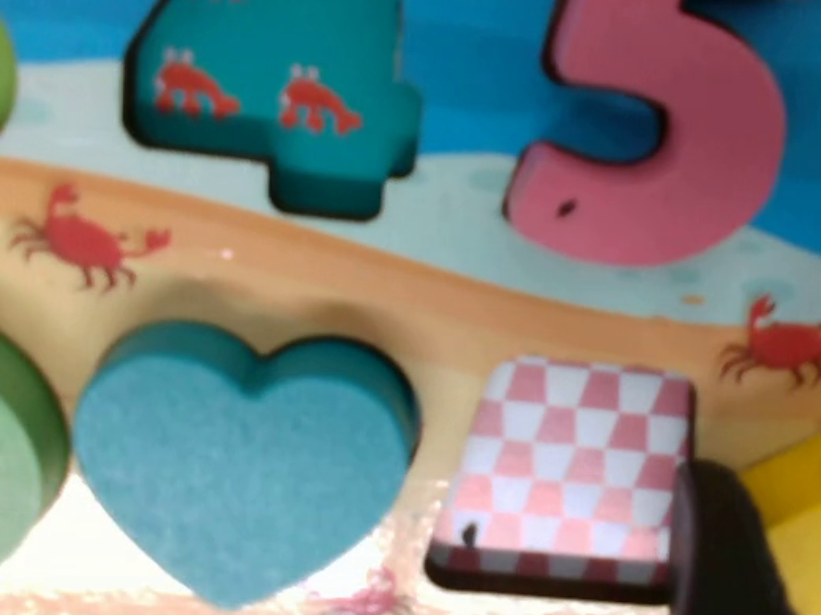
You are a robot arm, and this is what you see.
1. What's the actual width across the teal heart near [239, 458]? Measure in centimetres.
I'd estimate 3.5 cm.
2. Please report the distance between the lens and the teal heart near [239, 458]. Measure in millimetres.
It's roughly 108 mm from the lens.
